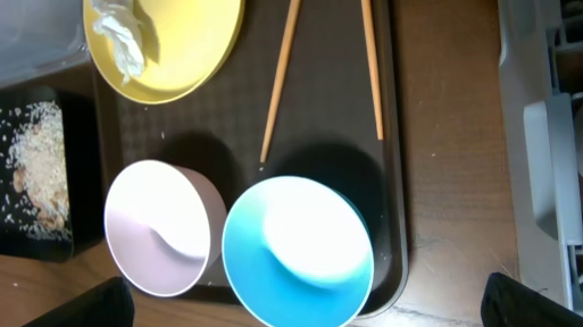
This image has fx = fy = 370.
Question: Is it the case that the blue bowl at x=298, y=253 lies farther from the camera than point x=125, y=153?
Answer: nope

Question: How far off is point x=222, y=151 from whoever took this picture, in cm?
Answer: roughly 34.0 centimeters

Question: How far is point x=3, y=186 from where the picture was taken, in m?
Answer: roughly 0.481 meters

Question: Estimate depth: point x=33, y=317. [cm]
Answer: roughly 48.3 centimeters

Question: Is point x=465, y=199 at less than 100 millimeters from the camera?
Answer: nope

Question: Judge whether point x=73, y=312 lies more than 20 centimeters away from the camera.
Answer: nope

